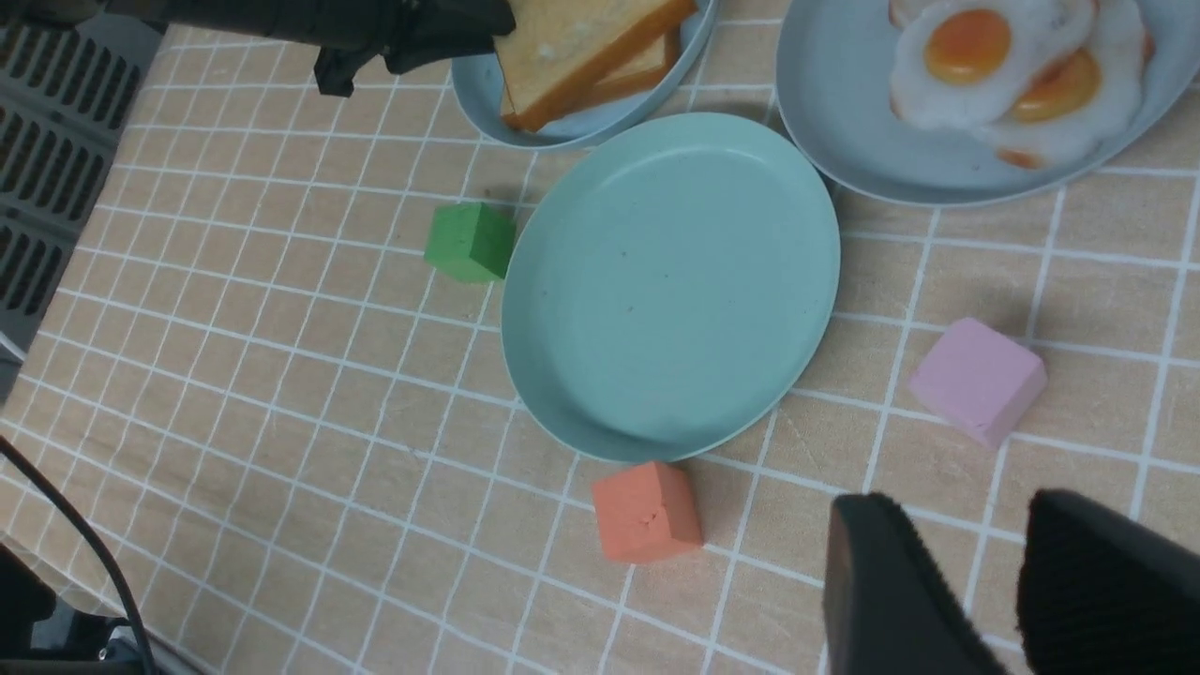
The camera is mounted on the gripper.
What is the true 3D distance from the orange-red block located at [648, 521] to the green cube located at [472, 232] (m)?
0.200 m

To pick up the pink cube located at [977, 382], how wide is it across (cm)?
4.1 cm

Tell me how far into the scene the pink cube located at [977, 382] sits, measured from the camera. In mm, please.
321 mm

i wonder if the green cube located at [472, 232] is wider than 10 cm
nope

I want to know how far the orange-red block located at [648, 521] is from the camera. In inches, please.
14.5 in

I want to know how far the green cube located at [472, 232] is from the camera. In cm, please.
47.5 cm

